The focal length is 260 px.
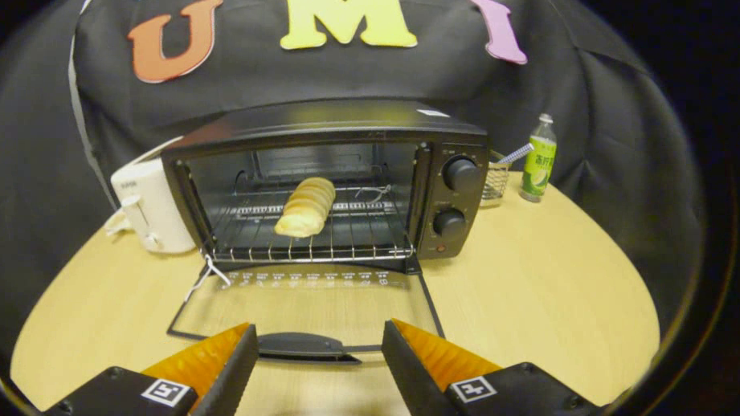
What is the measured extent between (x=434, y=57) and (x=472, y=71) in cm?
11.3

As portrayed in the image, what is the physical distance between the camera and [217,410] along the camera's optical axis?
5.4cm

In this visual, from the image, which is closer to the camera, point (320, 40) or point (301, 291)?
point (301, 291)

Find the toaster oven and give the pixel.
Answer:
(329,182)

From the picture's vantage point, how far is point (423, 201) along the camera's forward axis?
26.2cm

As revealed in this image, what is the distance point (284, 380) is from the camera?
0.564 ft

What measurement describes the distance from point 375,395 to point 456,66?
2.486 feet

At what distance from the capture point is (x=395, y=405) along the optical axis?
15.7 centimetres

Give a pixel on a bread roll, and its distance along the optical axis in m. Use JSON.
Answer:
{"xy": [306, 206], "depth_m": 0.264}

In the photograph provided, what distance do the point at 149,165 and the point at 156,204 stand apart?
6.1 cm

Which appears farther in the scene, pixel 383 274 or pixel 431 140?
pixel 383 274

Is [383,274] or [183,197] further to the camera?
[383,274]

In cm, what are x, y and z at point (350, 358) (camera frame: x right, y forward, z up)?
(-1.1, 19.3, -14.8)

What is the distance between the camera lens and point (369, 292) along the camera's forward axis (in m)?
0.269

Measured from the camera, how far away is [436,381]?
77 mm

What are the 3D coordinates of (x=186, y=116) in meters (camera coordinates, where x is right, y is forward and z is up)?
(-0.445, 0.510, 0.284)

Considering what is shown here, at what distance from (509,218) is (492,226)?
0.052 meters

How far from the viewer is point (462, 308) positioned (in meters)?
0.252

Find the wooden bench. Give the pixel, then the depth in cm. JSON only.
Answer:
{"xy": [522, 310], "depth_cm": 24.3}

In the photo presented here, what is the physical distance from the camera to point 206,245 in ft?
0.828
